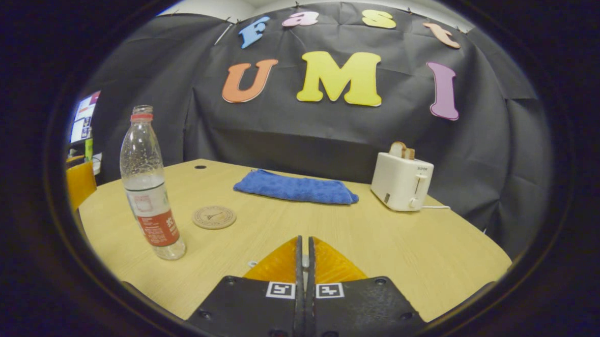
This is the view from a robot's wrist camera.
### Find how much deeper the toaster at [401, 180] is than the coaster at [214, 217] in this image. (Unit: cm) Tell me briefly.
Looks like 11.4 cm.

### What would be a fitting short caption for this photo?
Gripper facing a tabletop with everyday items

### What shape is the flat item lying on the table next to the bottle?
Round

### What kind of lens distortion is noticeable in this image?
Fisheye distortion with dark edges

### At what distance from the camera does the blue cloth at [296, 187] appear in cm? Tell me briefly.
It's roughly 47.4 cm from the lens.

